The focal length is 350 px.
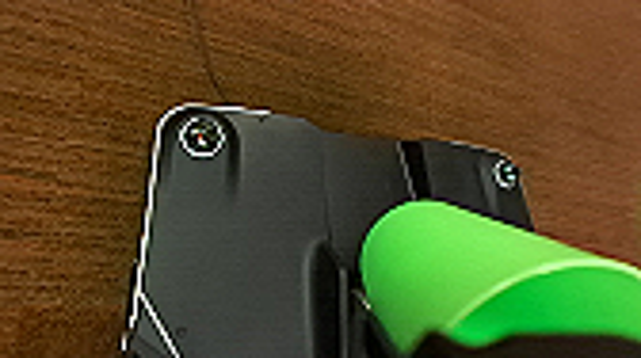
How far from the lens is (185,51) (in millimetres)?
575

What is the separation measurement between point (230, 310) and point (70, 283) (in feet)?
1.10

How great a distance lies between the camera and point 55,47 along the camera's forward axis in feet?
1.91

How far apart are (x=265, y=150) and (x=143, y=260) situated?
20.2cm

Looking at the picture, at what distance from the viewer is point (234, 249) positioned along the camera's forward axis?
0.42 m

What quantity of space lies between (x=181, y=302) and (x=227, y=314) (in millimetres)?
52

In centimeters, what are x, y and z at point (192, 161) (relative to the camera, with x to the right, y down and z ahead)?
(-16.2, -2.2, 43.9)

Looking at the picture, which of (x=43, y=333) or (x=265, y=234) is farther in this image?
(x=43, y=333)

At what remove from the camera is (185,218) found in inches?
16.27

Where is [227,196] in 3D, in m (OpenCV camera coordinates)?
(-0.118, 0.022, 0.439)

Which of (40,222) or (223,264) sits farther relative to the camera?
(40,222)

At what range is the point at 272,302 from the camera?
412 millimetres

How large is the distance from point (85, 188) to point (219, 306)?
0.28 meters

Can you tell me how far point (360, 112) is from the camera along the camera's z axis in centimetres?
66.8

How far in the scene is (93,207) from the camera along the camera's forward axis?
51.2 centimetres

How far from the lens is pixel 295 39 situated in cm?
73.8

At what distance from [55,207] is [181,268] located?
11.72 inches

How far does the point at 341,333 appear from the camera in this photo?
397mm

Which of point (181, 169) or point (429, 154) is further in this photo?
point (429, 154)

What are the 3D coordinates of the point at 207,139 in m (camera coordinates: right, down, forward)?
(-0.147, -0.053, 0.454)

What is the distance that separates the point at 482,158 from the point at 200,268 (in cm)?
53.8
